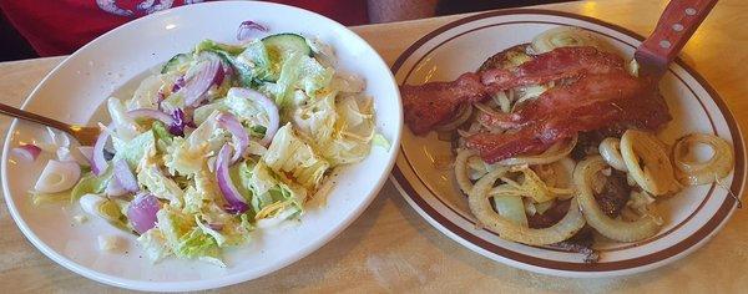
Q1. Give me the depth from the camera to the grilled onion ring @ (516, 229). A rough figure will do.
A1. 67 cm

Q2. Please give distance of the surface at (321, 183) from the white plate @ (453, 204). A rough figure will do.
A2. 9 cm

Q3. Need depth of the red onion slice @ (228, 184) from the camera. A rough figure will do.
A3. 67 cm

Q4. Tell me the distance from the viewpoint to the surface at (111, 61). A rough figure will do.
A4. 77 cm

